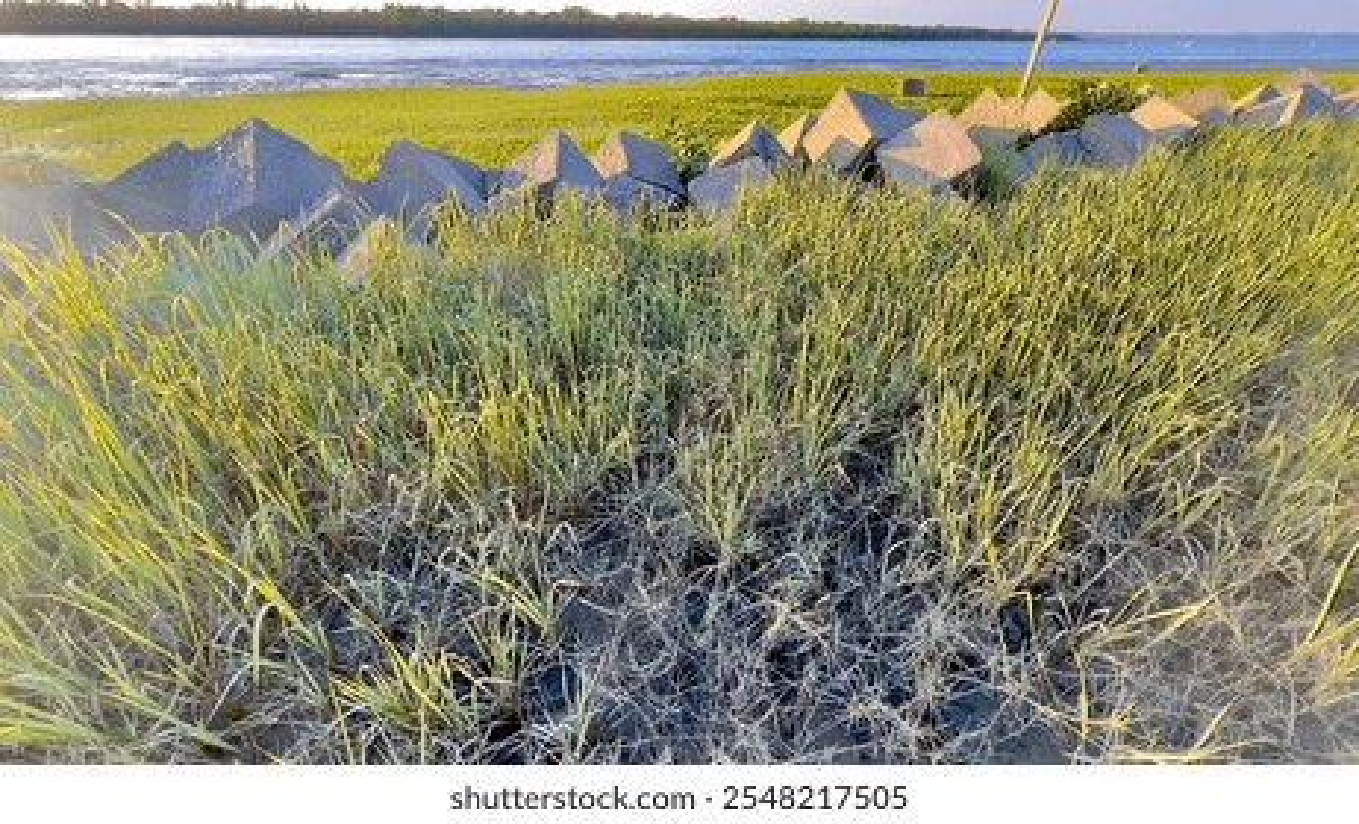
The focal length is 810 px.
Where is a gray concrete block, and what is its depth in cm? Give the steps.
Pixel: (728, 183)
Edges: (689, 201), (769, 166)
Span in pixels = √((769 − 689)² + (201 − 166)²) = 87 px
Real span ≈ 45.0 cm
Distance = focal length × real span ÷ span in pixels = 810 × 45.0 ÷ 87 = 419.0 cm
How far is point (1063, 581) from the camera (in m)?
2.109
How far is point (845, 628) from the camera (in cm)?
204.1
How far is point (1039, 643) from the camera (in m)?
2.014
